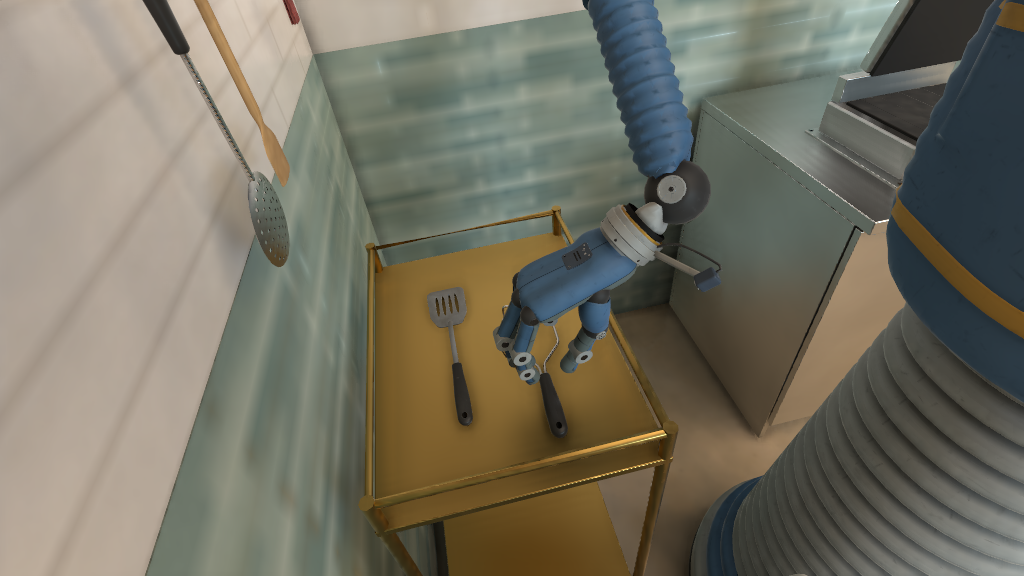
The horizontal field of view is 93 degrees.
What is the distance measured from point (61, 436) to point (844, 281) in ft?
4.447

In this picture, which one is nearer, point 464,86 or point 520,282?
point 520,282

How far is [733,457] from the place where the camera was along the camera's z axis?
159.8 centimetres

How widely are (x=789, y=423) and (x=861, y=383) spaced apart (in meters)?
1.061

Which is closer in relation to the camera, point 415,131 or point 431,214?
point 415,131

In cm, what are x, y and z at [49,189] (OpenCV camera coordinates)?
(-30.7, -6.5, 32.5)

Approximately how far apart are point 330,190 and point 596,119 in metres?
0.839

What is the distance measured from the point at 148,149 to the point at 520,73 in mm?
1104

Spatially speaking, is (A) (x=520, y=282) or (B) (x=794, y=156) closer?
(A) (x=520, y=282)

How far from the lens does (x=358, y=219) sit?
4.493 feet

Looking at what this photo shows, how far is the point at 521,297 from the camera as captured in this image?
0.671 m

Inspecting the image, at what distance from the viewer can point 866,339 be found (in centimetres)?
133.5

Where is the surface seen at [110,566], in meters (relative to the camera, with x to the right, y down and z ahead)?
(-0.254, 0.176, 0.310)

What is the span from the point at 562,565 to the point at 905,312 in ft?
3.143

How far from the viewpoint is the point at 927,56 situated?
3.639 ft

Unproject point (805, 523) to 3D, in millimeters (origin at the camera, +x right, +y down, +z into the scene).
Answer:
(519, 417, 867)

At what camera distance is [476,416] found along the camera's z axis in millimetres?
802

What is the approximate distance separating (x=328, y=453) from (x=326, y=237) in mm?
444

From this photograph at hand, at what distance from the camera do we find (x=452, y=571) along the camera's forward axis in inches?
48.89

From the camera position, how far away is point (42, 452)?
0.280m

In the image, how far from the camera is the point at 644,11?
613mm

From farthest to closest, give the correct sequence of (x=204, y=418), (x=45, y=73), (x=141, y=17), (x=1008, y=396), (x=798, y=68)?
(x=798, y=68), (x=1008, y=396), (x=141, y=17), (x=204, y=418), (x=45, y=73)

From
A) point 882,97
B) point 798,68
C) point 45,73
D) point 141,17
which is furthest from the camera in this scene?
point 798,68
